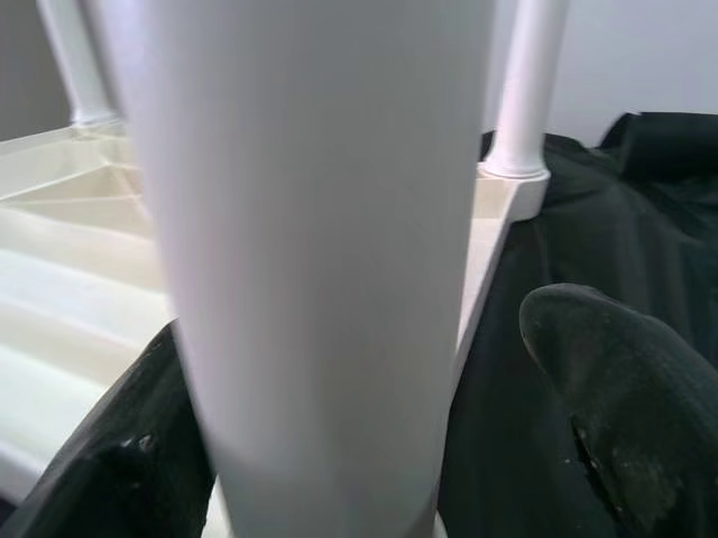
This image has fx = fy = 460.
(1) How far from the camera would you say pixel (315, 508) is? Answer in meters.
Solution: 0.063 meters.
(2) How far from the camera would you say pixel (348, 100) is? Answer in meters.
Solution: 0.043 meters.
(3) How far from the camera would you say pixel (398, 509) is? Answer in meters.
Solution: 0.068 meters.
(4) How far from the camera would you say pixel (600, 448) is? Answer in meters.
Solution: 0.071 meters.
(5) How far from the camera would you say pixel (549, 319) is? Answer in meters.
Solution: 0.089 meters.
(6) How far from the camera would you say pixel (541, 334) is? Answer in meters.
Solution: 0.092 meters.
